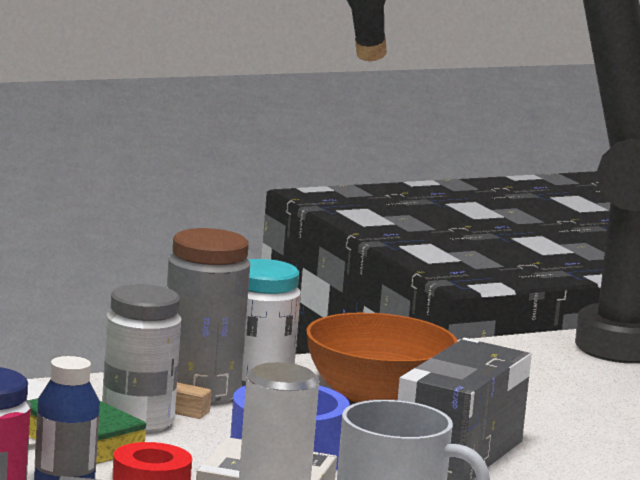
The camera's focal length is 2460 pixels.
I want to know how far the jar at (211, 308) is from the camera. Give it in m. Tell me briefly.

That's 2.1 metres.

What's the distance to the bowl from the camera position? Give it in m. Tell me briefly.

About 2.2 metres from the camera.

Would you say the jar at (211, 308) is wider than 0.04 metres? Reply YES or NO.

YES

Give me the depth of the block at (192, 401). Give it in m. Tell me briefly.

Estimated at 2.1 metres.

